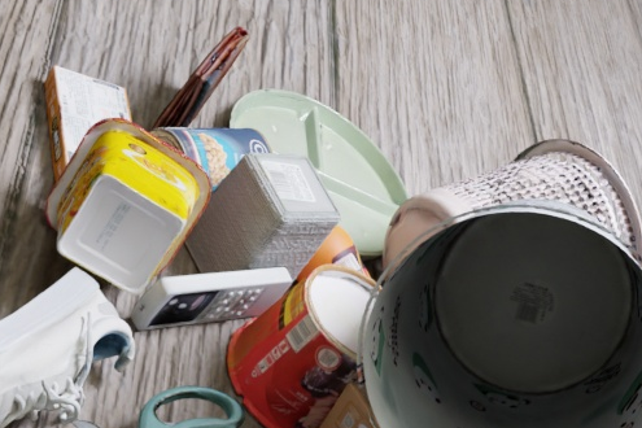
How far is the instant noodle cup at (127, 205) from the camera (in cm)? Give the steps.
Opposite edges: (163, 142), (84, 269)
True size ≈ 12.1 cm
Size in the image = √((163 - 84)² + (269 - 142)²) = 150 px
Focal length ≈ 1190 px
Distance = focal length × true size / size in the image = 1190 × 12.1 / 150 = 96.0 cm
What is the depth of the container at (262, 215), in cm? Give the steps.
Opposite edges: (195, 225), (338, 224)
True size ≈ 13.0 cm
Size in the image = √((338 - 195)² + (225 - 224)²) = 143 px
Distance = focal length × true size / size in the image = 1190 × 13.0 / 143 = 108.2 cm
